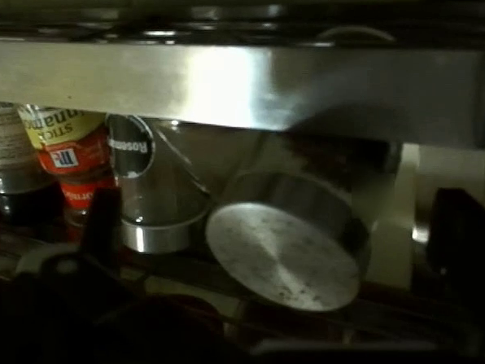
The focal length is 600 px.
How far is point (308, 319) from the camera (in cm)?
25.9
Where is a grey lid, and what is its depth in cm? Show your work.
Location: (286, 238)
Edges: (212, 213), (366, 264)
Size in the image = sqrt((366 - 212)^2 + (264 - 213)^2) = 162 px
Real size: about 4.6 cm
Depth = focal length * real size / size in the image = 600 * 4.6 / 162 = 17.0 cm
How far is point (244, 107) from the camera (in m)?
0.175
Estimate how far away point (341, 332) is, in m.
0.249
